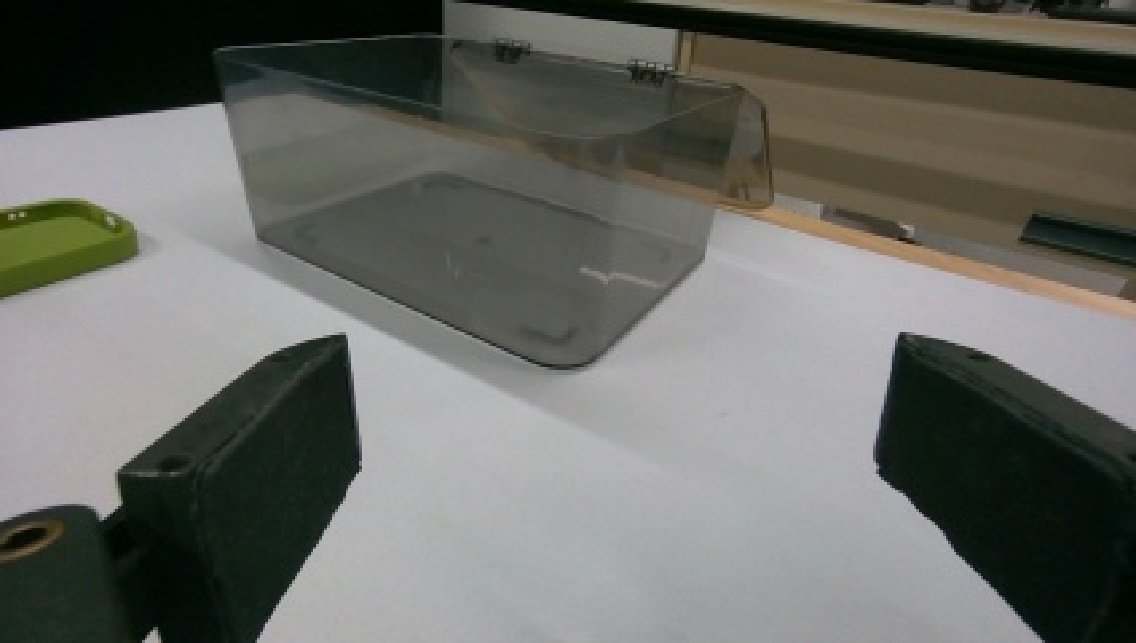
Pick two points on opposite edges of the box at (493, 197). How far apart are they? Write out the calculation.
Real size ≈ 24.9 cm
Opposite edges: (239, 156), (707, 232)
Size in pixels = √((707 − 239)² + (232 − 156)²) = 474 px
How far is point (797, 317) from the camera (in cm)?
30.1
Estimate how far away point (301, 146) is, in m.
0.27
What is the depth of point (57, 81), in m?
1.10
